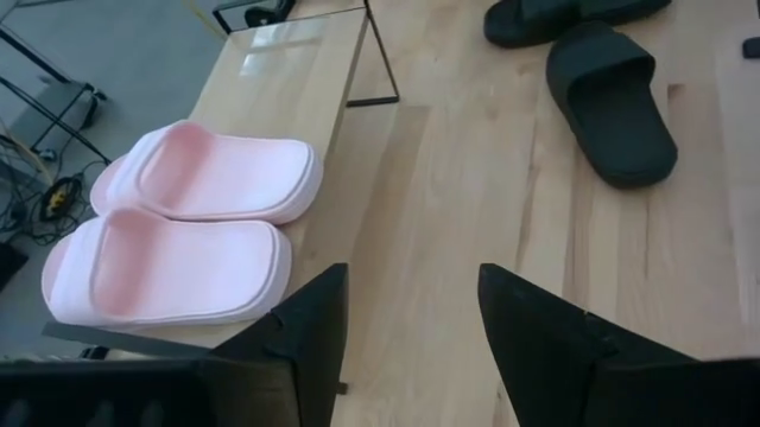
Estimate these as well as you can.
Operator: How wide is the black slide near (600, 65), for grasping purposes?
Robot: That'd be about 9.4 cm.
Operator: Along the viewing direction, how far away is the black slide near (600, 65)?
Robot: About 42.1 cm from the camera.
